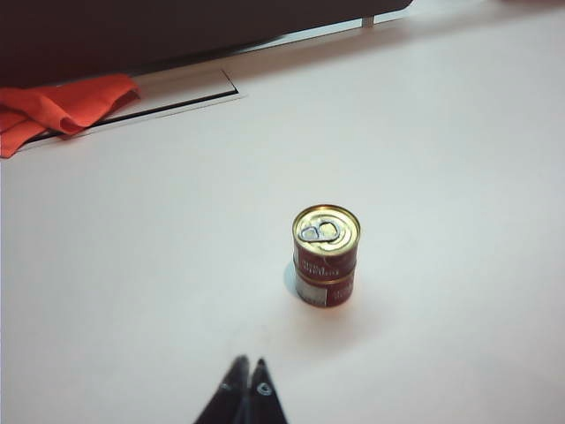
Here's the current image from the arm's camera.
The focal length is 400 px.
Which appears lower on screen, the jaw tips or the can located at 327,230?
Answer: the jaw tips
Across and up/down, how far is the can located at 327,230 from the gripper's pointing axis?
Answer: right by 37 mm / down by 86 mm
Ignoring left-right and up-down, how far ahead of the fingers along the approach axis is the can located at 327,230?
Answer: 207 mm
